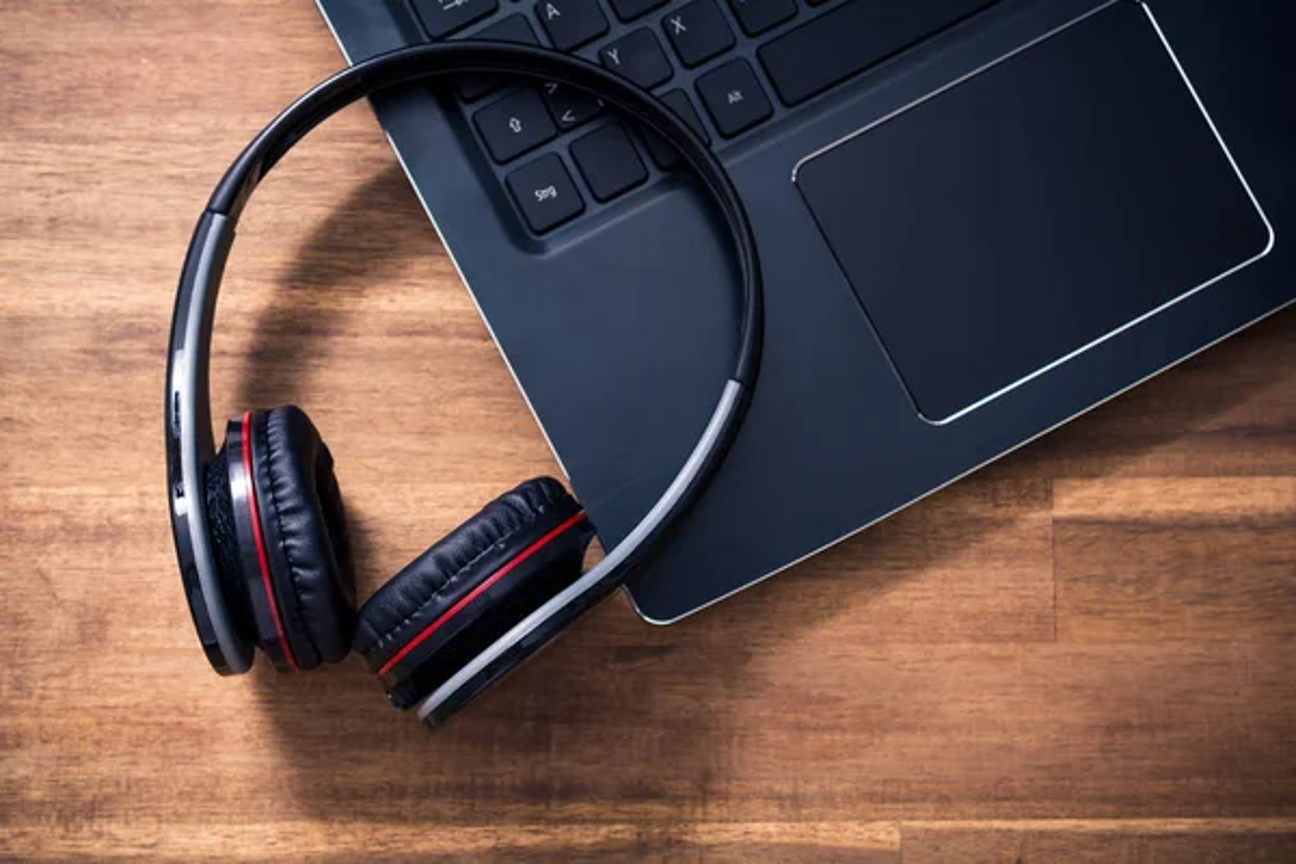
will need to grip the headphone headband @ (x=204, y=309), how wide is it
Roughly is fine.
Approx. 147 mm

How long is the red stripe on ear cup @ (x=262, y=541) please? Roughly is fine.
Approx. 65 mm

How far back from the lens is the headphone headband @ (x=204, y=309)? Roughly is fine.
Approx. 521 mm

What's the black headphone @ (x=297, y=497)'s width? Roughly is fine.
Approx. 169 mm

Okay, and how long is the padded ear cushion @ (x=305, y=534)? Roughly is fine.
Approx. 66 mm

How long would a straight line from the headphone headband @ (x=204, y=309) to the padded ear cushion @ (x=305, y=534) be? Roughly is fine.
Approx. 65 mm

